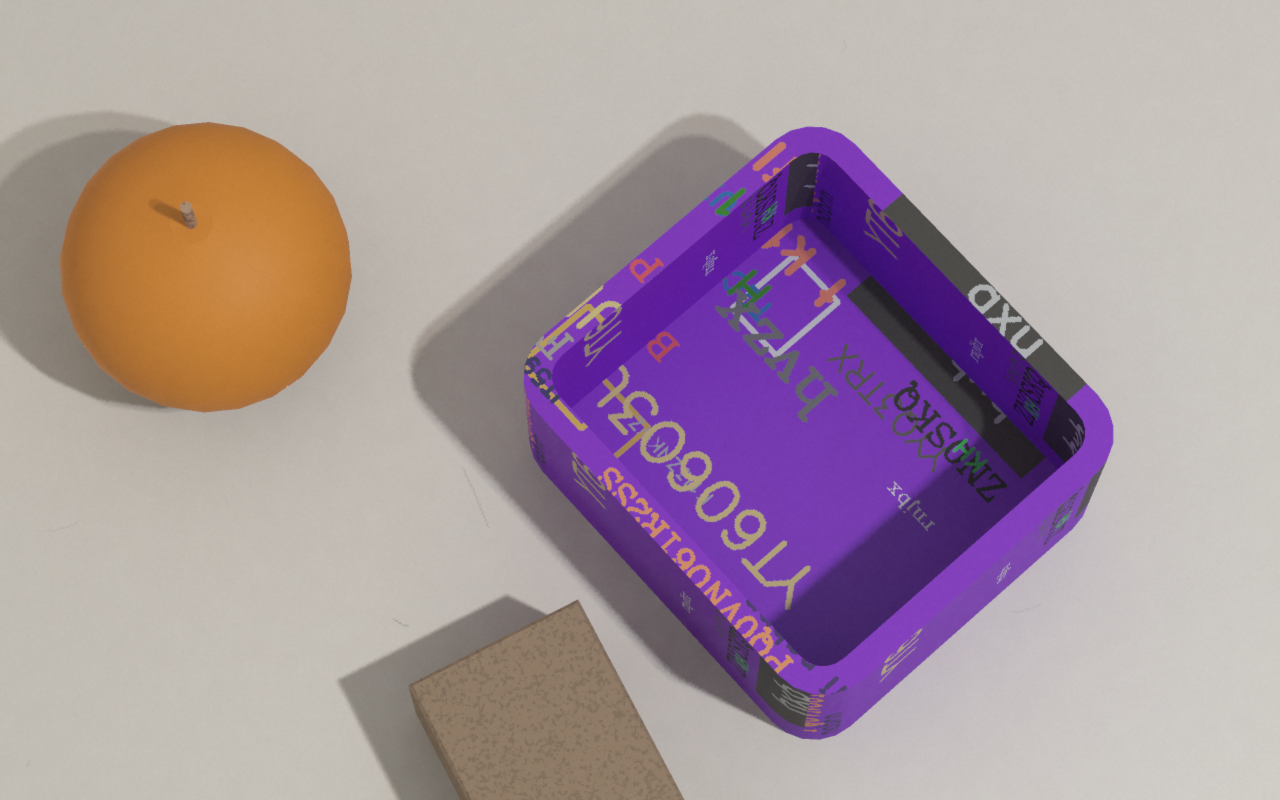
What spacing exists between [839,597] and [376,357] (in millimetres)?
118

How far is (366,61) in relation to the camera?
0.881 m

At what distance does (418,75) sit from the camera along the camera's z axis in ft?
2.886

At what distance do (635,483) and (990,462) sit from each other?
92 mm

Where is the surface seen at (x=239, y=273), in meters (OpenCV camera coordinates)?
(-0.085, -0.027, 0.807)

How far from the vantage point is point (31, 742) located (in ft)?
2.738

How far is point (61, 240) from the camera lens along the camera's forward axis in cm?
86.8

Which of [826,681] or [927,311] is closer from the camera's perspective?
[826,681]

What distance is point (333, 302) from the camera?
0.825 metres

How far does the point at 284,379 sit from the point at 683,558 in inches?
3.88

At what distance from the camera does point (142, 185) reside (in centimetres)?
81.2

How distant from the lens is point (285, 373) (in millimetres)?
824

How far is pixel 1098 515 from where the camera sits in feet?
2.786

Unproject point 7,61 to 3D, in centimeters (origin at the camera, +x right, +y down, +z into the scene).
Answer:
(-14.7, -7.8, 88.1)

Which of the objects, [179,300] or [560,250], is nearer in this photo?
[179,300]

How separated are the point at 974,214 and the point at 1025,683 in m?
0.110
